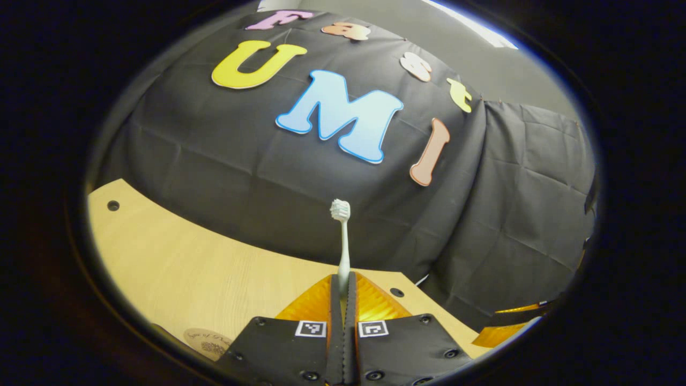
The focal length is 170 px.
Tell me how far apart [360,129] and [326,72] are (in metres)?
0.31

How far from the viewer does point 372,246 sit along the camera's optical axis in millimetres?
703

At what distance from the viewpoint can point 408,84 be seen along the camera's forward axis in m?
0.61

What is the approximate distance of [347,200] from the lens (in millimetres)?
626

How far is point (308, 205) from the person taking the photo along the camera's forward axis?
0.58 meters

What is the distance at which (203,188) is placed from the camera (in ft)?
1.46

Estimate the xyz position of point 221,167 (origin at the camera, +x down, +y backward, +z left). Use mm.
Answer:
(-111, -459, 397)

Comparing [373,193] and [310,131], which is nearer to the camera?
[310,131]

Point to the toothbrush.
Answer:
(345, 256)

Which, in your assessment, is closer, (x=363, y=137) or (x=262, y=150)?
(x=262, y=150)

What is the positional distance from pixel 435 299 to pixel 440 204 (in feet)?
1.98

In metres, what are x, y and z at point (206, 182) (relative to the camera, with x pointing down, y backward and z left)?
(-0.056, -0.446, 0.460)

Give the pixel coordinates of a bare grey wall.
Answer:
(482, 59)

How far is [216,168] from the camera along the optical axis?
0.45 m

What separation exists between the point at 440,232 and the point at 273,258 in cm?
84.0

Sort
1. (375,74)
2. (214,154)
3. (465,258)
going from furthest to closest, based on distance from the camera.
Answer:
(465,258) > (375,74) > (214,154)

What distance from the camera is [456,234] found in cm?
77.9

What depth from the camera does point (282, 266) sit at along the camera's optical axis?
17.69 inches

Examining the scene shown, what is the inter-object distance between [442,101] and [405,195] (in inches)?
25.99
